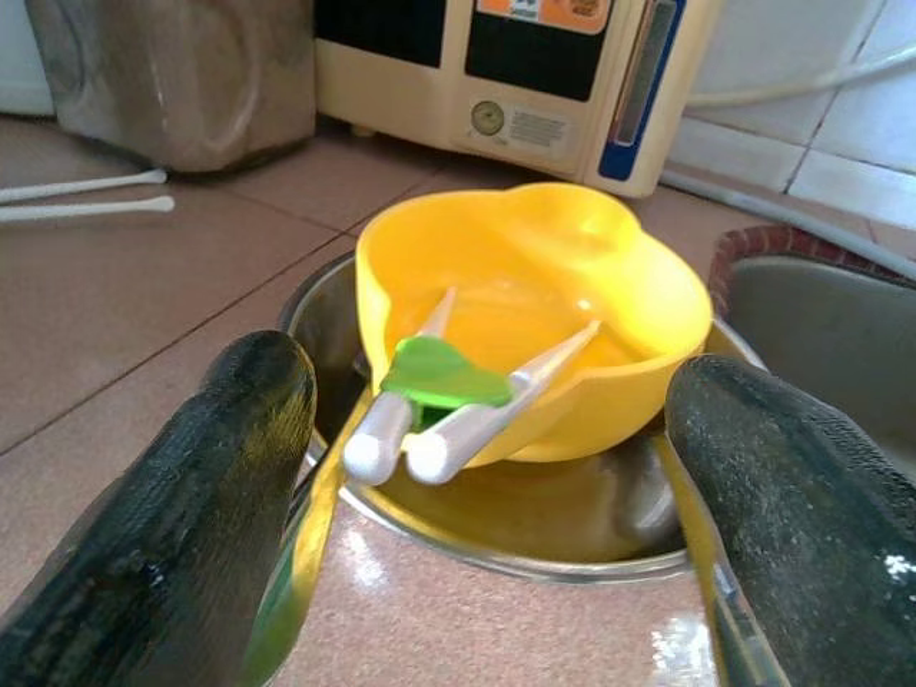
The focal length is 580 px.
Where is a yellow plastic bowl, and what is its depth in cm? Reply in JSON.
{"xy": [541, 258], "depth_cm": 23.2}
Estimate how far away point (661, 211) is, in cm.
37.9
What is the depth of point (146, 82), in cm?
27.5
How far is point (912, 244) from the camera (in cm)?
40.5
